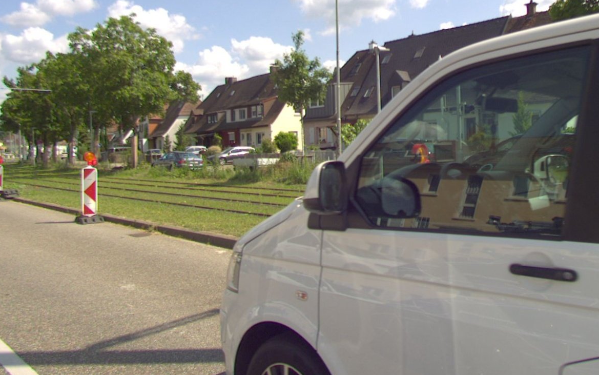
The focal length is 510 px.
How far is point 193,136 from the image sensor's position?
209ft

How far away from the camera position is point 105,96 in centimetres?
4001

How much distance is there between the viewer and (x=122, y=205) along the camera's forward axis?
51.5 feet

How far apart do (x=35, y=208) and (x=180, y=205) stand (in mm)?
4252

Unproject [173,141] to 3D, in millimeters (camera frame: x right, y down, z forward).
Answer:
(-17248, -6321, 73494)

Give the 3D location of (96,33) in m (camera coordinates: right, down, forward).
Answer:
(-13.76, -10.28, 36.27)

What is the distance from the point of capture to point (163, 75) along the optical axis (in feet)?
128

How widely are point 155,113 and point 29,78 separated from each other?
34301 mm

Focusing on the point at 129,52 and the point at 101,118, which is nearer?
the point at 129,52

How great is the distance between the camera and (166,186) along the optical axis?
2499cm

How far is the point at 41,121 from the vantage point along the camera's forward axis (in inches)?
2399

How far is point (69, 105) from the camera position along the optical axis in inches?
2187

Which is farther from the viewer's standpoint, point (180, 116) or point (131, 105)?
point (180, 116)

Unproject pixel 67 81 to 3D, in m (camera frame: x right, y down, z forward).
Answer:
(-19.42, -8.85, 45.55)

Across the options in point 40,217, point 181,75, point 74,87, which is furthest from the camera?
point 74,87

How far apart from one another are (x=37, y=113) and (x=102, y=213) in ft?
185

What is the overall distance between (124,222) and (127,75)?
89.7 feet

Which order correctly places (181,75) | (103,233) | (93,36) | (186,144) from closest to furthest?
(103,233)
(93,36)
(181,75)
(186,144)

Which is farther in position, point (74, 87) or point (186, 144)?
point (186, 144)

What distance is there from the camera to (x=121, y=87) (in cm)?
4069

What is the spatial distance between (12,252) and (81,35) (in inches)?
1269

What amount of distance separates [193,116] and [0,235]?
55916 mm

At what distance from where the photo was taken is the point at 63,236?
33.4ft
